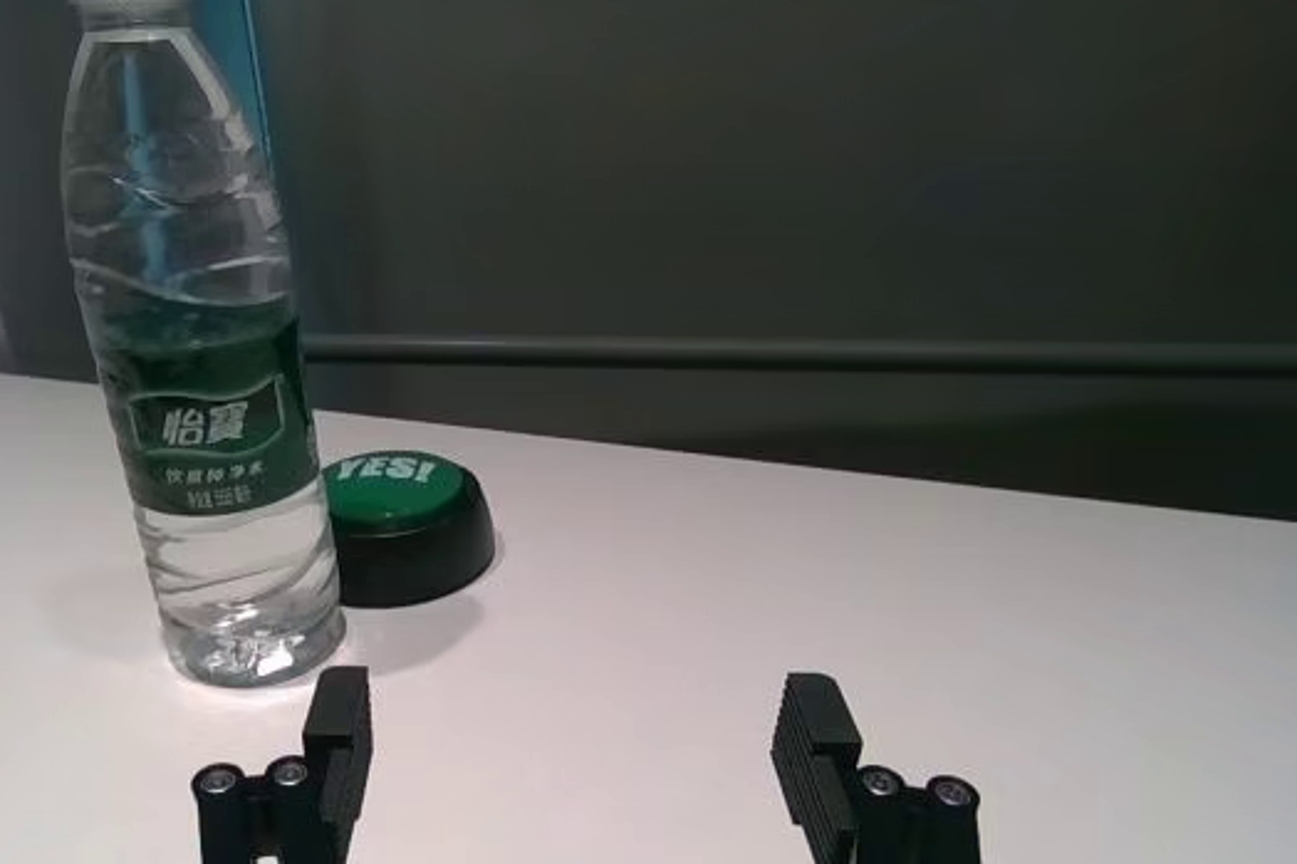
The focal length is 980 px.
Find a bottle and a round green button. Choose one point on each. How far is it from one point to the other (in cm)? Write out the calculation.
Bottle: pixel (172, 209), depth ≈ 24.3 cm
Round green button: pixel (382, 491), depth ≈ 37.8 cm
Gap in the image plane ≈ 6.8 cm
Depth gap = 37.8 - 24.3 = 13.5 cm
Straight-line distance = √(gap in the image plane² + depth gap²) = √(6.8² + 13.5²) = 15.1 cm
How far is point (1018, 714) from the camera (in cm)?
32.0
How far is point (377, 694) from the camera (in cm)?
32.7
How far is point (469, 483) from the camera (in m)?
0.394
